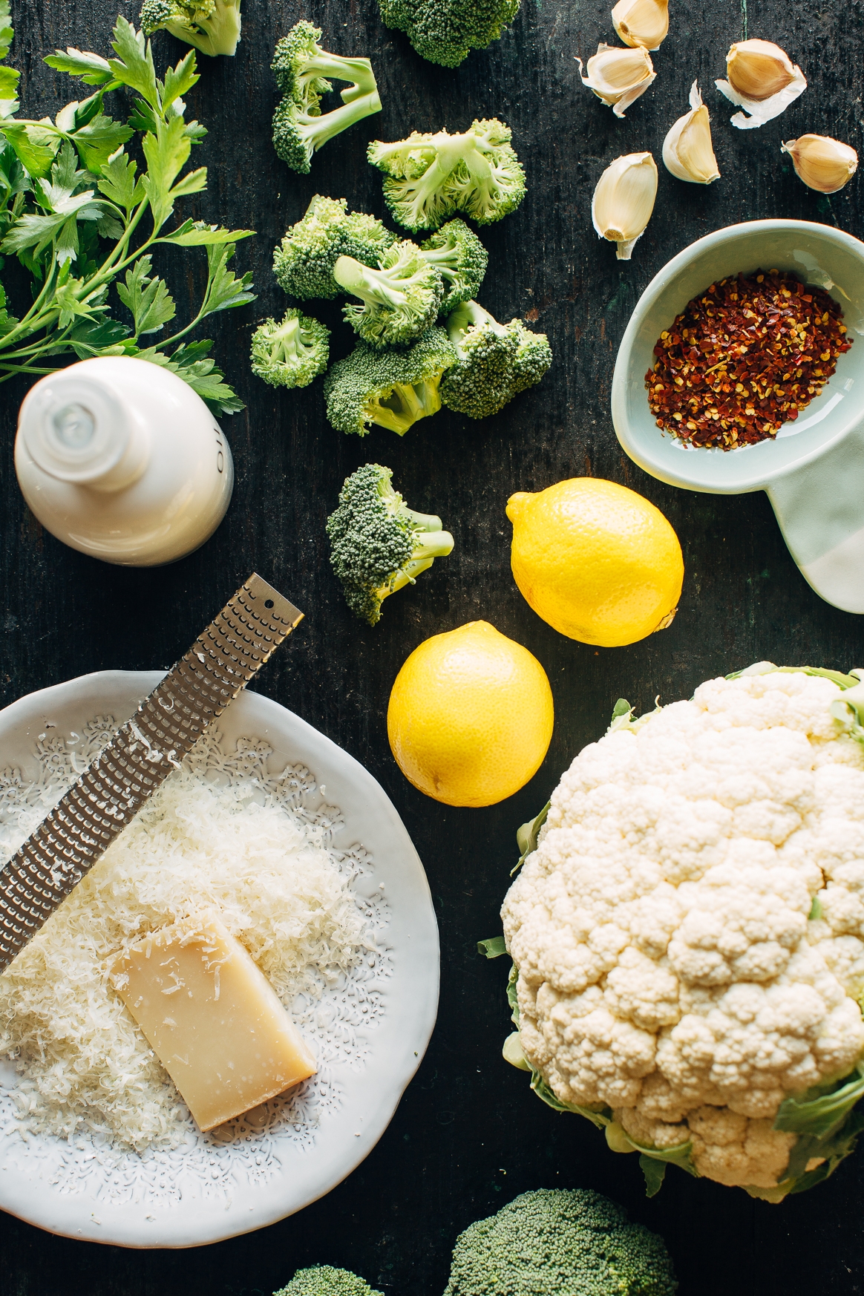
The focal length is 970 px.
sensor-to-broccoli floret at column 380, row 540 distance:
413 mm
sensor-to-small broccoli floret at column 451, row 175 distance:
423 mm
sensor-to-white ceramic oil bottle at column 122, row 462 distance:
356 mm
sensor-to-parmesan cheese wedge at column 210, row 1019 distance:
409 mm
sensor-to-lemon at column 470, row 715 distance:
387 mm
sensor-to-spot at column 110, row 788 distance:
410 mm
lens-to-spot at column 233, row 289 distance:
413 mm
